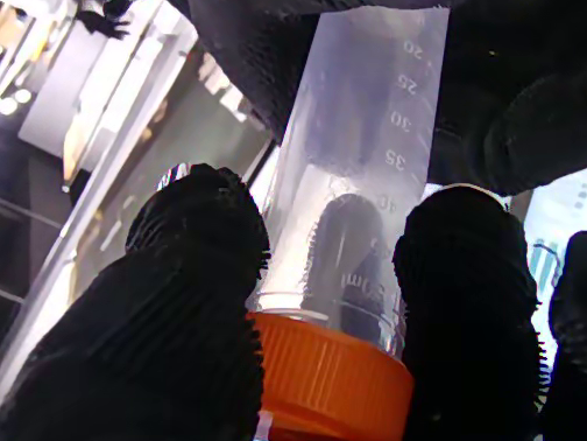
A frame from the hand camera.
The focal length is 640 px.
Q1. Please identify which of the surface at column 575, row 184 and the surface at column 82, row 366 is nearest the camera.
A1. the surface at column 82, row 366

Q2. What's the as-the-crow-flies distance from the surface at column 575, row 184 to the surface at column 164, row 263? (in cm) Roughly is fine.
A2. about 86cm

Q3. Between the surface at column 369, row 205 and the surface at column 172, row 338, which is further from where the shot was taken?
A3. the surface at column 369, row 205

